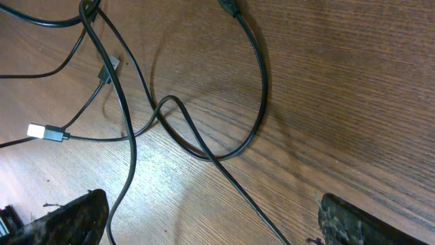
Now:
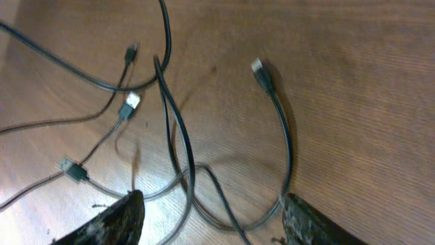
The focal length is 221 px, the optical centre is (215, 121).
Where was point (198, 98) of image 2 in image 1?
[174, 28]
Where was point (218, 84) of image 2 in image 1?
[193, 9]
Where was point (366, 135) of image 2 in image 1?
[333, 39]
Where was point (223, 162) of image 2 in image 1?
[202, 87]
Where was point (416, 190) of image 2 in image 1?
[375, 85]
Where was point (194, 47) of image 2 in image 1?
out of view
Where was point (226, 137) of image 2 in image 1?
[203, 62]
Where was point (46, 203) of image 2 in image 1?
[42, 155]
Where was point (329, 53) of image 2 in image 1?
out of view
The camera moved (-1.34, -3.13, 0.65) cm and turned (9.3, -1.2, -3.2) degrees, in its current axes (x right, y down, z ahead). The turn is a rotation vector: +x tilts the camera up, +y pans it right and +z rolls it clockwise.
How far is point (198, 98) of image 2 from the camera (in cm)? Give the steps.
Same point in image 1: (174, 28)
Lens distortion: small
Corrected for the turn = (174, 28) rotated by (-9.3, 1.2, 3.2) degrees = (185, 66)
Disparity in y = 66 - 98 = -32 px
Pixels from centre = 66 - 121 = -55 px
Depth = (focal length × move down - pixels from centre × move ahead) / disparity = (221 × (-3.13) - (-55) × 0.65) / (-32) = (-691.73 - (-35.75)) / (-32) = -655.98 / (-32) = 20.5 cm
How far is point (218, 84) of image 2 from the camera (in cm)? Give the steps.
Same point in image 1: (193, 9)
Lens distortion: small
Corrected for the turn = (193, 9) rotated by (-9.3, 1.2, 3.2) degrees = (204, 50)
Disparity in y = 50 - 84 = -34 px
Pixels from centre = 50 - 121 = -71 px
Depth = (focal length × move down - pixels from centre × move ahead) / disparity = (221 × (-3.13) - (-71) × 0.65) / (-34) = (-691.73 - (-46.15)) / (-34) = -645.58 / (-34) = 19.0 cm
